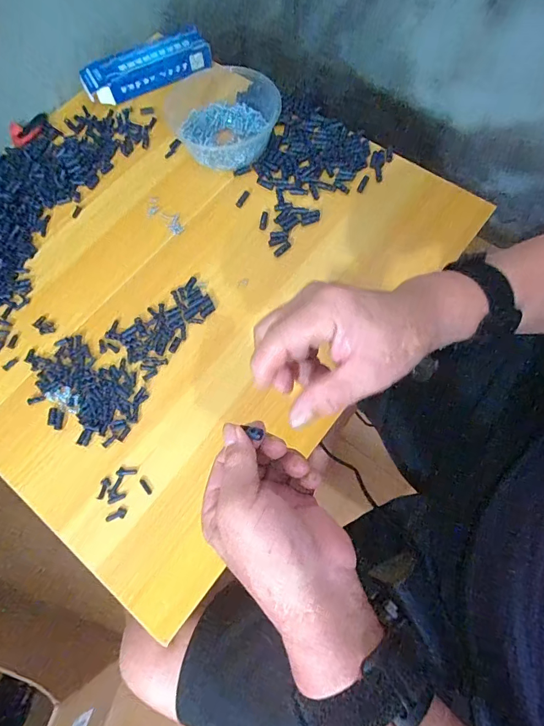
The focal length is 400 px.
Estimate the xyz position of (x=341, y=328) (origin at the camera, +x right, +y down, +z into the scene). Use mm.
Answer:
(42, -21, 244)

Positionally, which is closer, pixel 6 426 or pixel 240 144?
pixel 6 426

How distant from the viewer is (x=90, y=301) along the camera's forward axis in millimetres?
469

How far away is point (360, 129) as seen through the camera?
92.9 cm

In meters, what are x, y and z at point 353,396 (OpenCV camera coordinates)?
(0.051, 0.021, 0.253)

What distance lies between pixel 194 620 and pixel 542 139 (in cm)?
97.0

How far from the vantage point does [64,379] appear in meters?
0.441

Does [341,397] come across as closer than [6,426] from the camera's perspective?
Yes

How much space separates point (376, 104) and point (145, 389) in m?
0.800

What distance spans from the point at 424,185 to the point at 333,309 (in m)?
0.363

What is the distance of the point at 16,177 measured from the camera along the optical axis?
0.521 meters

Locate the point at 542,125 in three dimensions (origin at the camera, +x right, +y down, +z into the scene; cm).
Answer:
(50.0, -43.8, 74.9)

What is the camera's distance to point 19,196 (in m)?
0.511

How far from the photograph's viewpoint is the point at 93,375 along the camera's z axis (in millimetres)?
441

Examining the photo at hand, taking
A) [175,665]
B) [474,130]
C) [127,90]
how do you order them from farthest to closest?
1. [474,130]
2. [127,90]
3. [175,665]

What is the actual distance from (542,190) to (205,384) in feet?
2.830

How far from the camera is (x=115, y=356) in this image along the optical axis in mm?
447

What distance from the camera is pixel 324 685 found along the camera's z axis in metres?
0.204

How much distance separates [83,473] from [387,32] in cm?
85.4

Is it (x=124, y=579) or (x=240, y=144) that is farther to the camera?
(x=240, y=144)

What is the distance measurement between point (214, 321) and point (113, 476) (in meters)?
0.192

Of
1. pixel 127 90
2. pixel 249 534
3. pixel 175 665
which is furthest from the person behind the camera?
pixel 127 90

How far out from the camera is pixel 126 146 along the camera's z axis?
54.8 cm
